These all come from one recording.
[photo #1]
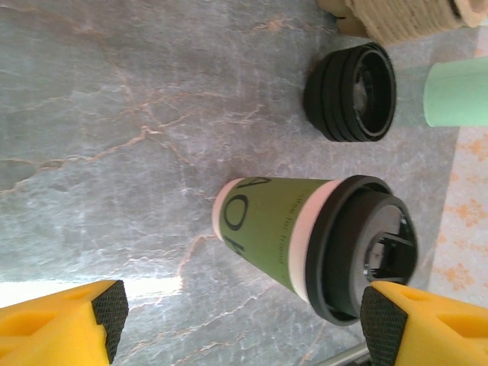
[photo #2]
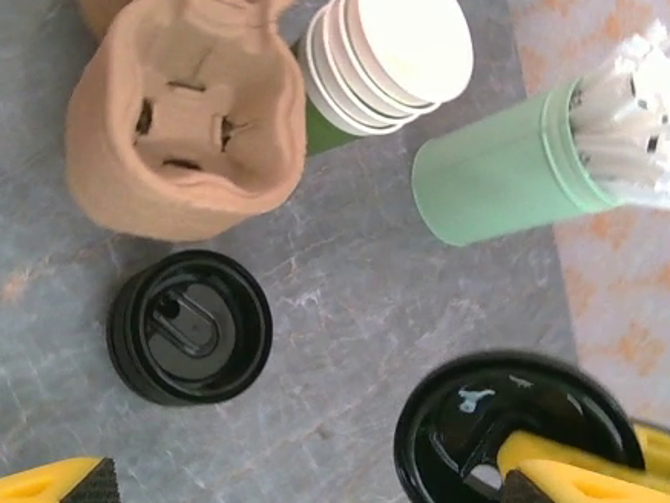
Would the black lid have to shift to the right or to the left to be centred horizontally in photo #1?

left

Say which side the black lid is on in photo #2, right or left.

left

